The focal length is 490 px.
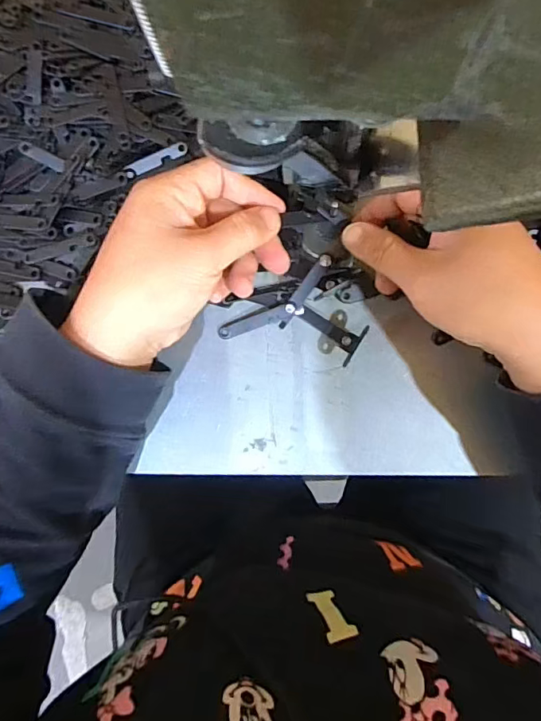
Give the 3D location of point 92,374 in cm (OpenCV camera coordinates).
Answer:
(-8.4, 0.5, 24.1)

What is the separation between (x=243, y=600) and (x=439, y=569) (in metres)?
0.17

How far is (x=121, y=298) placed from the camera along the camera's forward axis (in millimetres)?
228

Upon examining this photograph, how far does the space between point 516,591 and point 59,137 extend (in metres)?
0.53

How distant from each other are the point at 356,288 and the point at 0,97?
0.26m

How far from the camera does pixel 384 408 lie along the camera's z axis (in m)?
0.31

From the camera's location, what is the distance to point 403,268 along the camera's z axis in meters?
0.24

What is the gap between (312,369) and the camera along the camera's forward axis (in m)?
0.31

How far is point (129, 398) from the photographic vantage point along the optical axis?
261 millimetres

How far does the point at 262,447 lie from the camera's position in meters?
0.32

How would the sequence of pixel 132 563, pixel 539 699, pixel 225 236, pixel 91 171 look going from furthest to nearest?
pixel 132 563
pixel 91 171
pixel 539 699
pixel 225 236

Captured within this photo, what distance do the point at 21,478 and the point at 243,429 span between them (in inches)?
4.86

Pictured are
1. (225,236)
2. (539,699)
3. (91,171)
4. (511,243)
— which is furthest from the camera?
(91,171)

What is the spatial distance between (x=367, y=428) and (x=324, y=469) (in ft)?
0.12

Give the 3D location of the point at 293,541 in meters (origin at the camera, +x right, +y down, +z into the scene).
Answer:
(0.021, 0.150, 0.435)

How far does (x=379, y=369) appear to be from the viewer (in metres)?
0.31

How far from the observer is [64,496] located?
0.26m

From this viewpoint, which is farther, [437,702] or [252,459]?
[252,459]

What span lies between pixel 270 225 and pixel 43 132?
168mm

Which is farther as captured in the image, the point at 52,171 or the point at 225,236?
the point at 52,171

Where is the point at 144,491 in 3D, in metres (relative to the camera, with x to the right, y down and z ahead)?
(-0.123, 0.126, 0.510)

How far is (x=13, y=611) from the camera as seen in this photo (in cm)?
27.3

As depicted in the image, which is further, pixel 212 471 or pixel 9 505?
pixel 212 471
